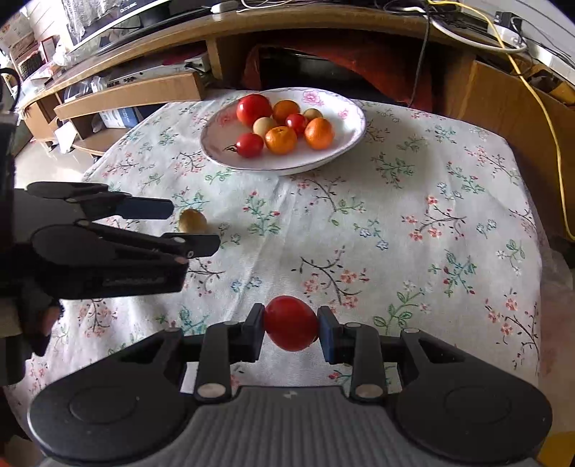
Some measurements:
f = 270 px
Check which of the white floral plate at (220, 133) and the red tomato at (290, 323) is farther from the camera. white floral plate
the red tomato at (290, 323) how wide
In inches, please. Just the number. 1.2
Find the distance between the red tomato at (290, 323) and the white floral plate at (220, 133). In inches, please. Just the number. 10.0
